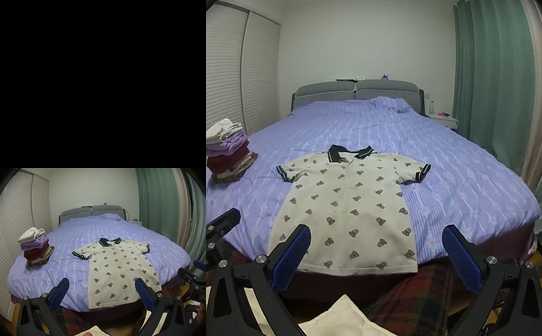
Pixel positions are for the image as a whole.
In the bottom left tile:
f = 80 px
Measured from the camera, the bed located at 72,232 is 90.2 cm away.
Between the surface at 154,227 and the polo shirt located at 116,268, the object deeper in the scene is the surface at 154,227.
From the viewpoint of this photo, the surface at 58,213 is 195.0 cm away.
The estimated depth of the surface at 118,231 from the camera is 82.8 cm.
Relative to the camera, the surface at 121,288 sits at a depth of 31.5 cm.
